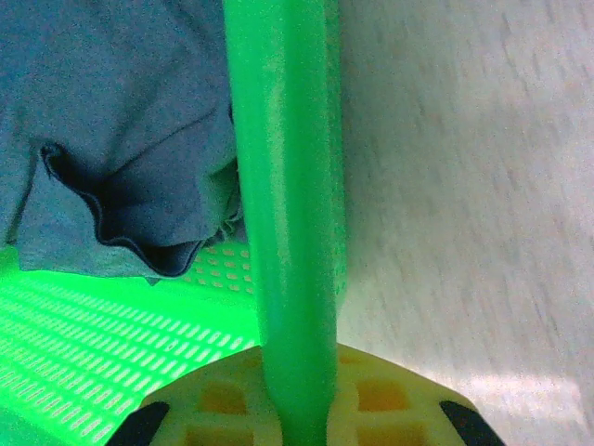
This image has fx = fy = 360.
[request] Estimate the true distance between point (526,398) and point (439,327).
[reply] 0.042 meters
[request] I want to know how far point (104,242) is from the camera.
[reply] 0.157 meters
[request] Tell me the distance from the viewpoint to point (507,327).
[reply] 0.143 meters
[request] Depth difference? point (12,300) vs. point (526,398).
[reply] 0.098 meters
